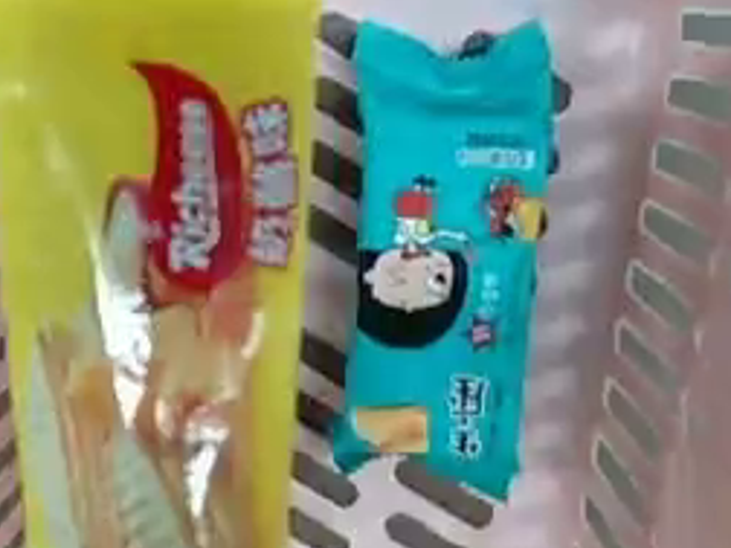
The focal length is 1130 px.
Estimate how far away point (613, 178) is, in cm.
31.2
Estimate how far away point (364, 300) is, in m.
0.293
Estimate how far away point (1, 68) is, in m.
0.098
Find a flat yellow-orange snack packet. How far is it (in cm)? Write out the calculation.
Pixel: (146, 395)
Endpoints: (11, 395), (294, 377)
Size in the image = √((294 - 11)² + (395 - 377)²) = 284 px
Actual size ≈ 2.5 cm
Distance from the camera = focal length · actual size / size in the image = 1130 · 2.5 / 284 = 9.9 cm
